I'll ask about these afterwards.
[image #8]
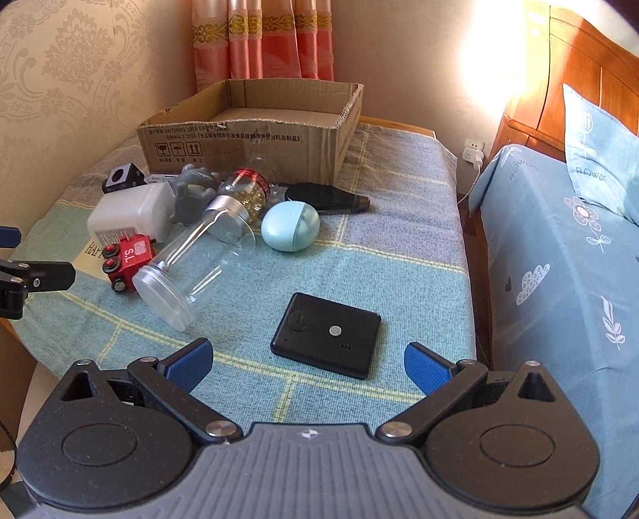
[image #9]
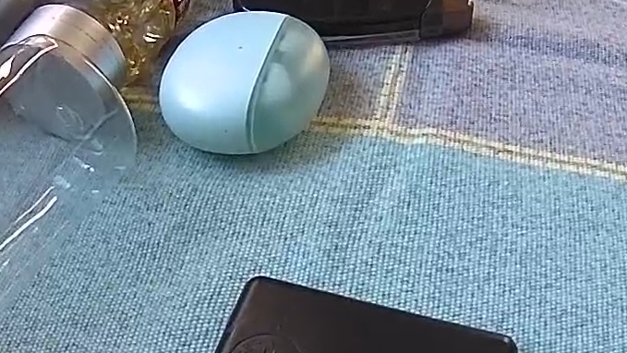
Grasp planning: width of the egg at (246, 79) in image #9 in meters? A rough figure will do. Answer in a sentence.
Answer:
That'd be about 0.05 meters.
